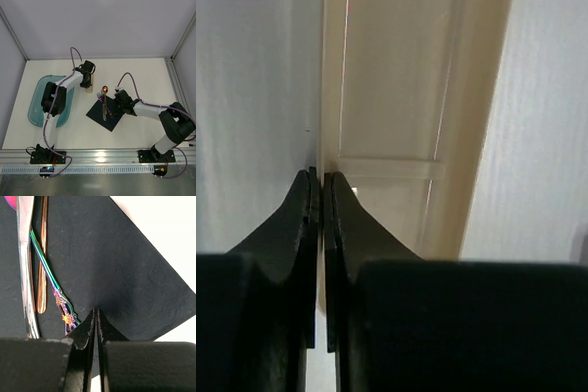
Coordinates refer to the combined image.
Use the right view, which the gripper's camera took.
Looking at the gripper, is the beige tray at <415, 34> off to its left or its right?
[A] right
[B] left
[A]
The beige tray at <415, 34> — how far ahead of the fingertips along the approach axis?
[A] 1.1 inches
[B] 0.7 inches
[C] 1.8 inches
[A]
